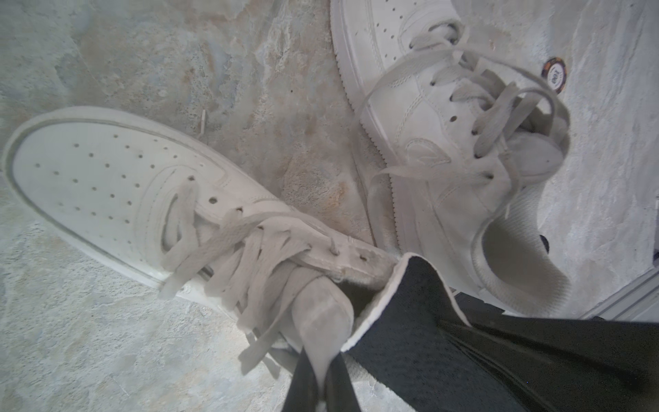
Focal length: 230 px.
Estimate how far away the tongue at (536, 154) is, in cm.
11.3
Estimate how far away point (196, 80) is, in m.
0.169
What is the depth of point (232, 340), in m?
0.210
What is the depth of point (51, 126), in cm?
12.9
